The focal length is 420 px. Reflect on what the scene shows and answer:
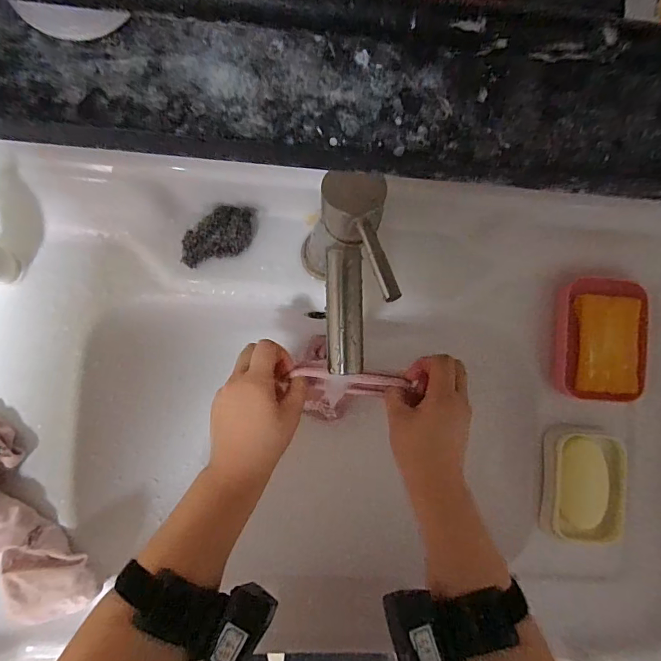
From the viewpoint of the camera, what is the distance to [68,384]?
42.5 cm

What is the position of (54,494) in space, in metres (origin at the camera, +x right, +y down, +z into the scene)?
(-0.276, 0.164, 0.415)

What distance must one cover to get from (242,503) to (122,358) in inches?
9.16

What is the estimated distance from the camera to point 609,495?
0.46 metres

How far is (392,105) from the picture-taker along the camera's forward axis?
0.15 m

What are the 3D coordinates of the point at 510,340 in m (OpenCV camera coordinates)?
(0.201, 0.011, 0.484)

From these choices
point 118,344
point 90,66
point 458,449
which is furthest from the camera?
point 118,344

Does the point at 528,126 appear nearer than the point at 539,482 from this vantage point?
Yes

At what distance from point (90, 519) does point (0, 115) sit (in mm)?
430

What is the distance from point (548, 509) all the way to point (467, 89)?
0.46 metres

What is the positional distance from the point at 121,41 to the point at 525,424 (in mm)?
492

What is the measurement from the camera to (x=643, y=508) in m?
0.48

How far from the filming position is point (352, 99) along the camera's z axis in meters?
0.15

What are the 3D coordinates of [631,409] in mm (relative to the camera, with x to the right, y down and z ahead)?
(333, 87, 483)

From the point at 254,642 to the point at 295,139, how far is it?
12.79 inches

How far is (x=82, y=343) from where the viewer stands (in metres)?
0.43

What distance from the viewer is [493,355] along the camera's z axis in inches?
19.32

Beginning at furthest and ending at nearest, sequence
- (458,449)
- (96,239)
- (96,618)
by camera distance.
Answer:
(96,239) → (458,449) → (96,618)

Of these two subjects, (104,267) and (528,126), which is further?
(104,267)

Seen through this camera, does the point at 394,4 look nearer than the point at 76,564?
Yes

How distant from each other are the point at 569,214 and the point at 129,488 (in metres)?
0.56

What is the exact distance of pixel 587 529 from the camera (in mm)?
453

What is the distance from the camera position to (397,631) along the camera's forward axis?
0.32 m
